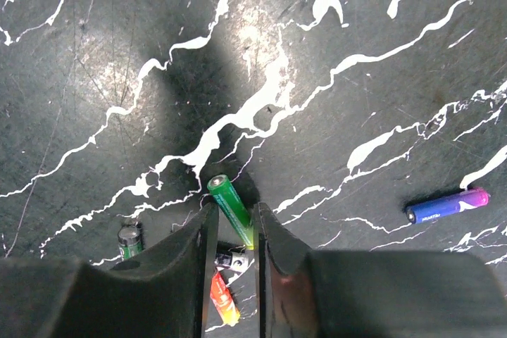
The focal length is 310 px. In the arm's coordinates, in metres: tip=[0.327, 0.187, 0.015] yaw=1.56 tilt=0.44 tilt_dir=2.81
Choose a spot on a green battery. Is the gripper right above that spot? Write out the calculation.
Green battery: at (221, 189)
Going straight down, the gripper lands at: (233, 208)
Error right in the image ≈ -0.006 m
Error up in the image ≈ 0.013 m
Image right, in the arm's axes = (cos(yaw), sin(yaw)) = (cos(1.56), sin(1.56)) = (0.011, 1.000)
Image up, in the arm's axes = (-sin(yaw), cos(yaw)) = (-1.000, 0.011)
Move = error right · image right + error up · image up = -0.006 · (0.011, 1.000) + 0.013 · (-1.000, 0.011) = (-0.013, -0.006) m
New position = tip + move = (0.327, 0.187) + (-0.013, -0.006) = (0.314, 0.181) m
Distance to move = √((-0.013)² + (-0.006)²) = 0.014 m
Lined up (within 0.02 m)? 0.014 < 0.02, so yes
